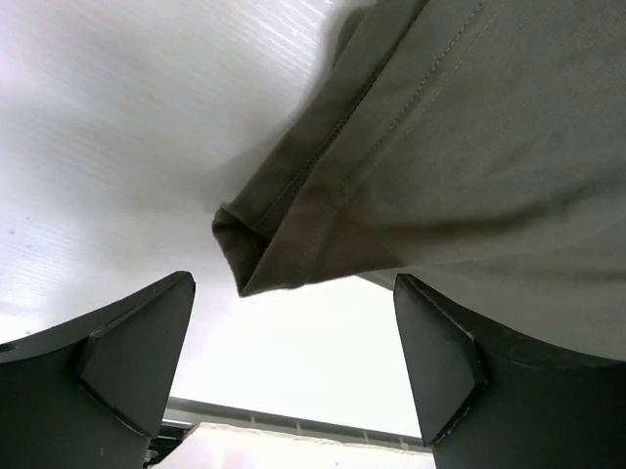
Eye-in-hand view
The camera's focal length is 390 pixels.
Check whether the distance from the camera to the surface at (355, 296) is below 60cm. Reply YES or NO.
YES
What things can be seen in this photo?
Dark olive-grey cloth, two gripper fingers, a pale surface
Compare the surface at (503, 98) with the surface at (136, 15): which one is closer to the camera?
The surface at (136, 15)
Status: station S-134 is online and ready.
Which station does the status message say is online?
The status message says station S-134 is online.
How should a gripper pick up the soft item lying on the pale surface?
Pinch it gently by its folded corner and lift slowly so it doesn't snag or slip.
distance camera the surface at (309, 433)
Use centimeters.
Roughly 37.0cm
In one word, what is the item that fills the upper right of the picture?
Fabric
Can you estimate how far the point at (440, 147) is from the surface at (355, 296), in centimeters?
Roughly 10.9cm
